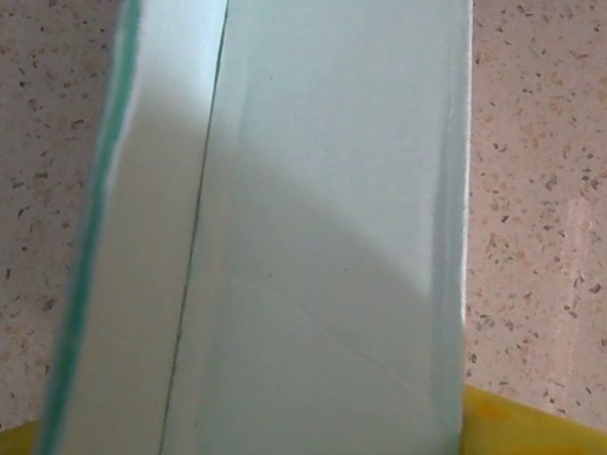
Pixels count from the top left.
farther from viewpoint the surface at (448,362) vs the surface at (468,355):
surface at (468,355)
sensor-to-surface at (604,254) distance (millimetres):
180
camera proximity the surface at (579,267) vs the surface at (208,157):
surface at (208,157)
